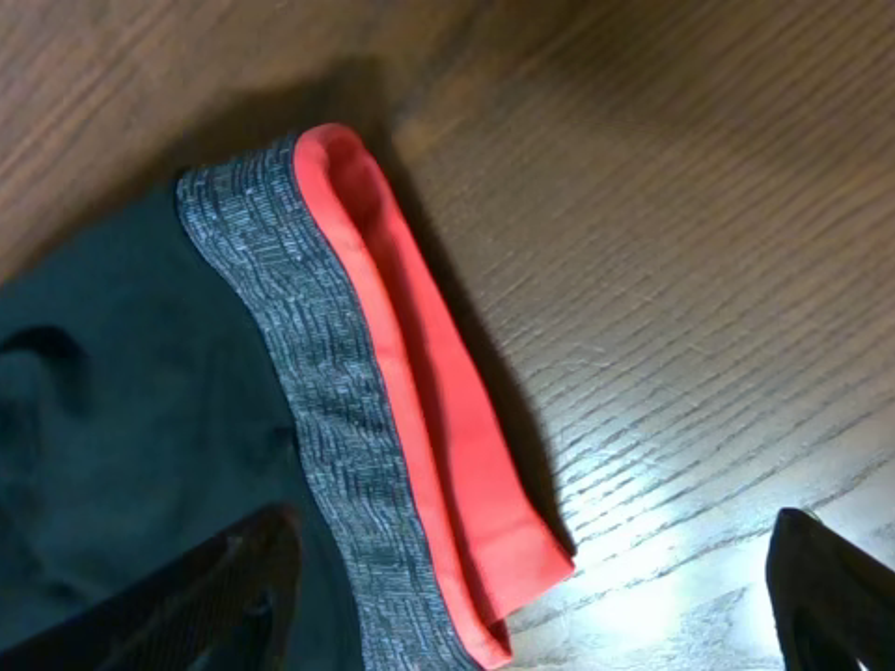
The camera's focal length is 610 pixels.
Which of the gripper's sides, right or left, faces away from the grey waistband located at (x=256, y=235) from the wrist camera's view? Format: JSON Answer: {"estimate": "right"}
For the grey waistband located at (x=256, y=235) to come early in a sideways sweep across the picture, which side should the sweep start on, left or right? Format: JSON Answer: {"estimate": "left"}
